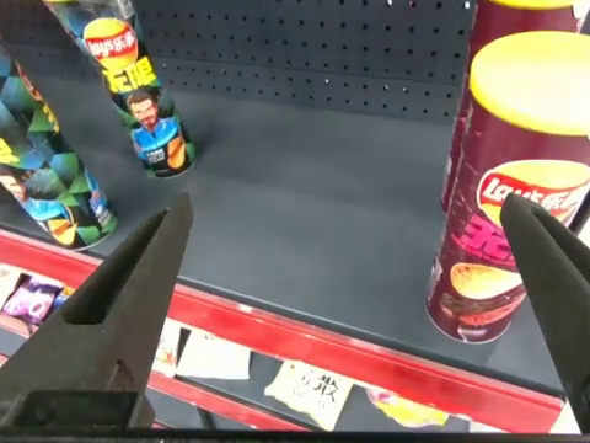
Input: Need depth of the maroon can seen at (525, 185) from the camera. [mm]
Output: The maroon can seen at (525, 185) sits about 164 mm away.
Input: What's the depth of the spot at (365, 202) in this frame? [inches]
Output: The depth is 15.9 in.
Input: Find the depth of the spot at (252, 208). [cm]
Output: The depth is 41.9 cm.
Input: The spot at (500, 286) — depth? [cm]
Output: 22.7 cm or so.
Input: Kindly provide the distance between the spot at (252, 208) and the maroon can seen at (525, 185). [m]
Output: Estimated: 0.290 m.
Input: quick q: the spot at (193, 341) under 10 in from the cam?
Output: no
